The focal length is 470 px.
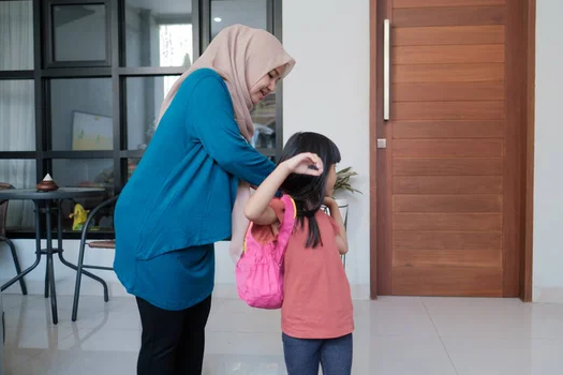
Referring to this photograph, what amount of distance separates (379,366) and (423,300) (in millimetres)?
1128

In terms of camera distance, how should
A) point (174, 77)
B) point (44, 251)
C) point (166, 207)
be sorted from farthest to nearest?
1. point (174, 77)
2. point (44, 251)
3. point (166, 207)

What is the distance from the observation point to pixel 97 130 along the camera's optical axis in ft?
11.4

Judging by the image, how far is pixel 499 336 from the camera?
241 cm

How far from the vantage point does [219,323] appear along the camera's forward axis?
271cm

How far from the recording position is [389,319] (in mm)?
2698

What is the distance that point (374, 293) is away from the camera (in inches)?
122

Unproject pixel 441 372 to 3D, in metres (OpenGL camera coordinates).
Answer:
(0.68, -0.79, -2.00)

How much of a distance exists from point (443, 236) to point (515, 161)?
0.69m

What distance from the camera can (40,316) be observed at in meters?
2.82

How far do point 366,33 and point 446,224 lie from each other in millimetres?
1385

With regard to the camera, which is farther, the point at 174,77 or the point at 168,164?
the point at 174,77

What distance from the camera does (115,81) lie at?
131 inches

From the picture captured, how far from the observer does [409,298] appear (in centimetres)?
314

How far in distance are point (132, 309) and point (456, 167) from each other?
2300 mm

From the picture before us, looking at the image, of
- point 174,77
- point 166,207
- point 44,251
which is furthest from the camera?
point 174,77

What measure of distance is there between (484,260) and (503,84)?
1.20m

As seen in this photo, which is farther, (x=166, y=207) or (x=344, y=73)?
(x=344, y=73)

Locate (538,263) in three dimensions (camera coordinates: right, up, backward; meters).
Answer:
(1.66, -0.49, -2.98)

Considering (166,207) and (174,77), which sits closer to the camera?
(166,207)

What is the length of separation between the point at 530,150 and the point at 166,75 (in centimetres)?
251

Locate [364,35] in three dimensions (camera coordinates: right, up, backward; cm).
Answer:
(54, 99, -303)

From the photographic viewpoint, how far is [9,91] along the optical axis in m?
3.56
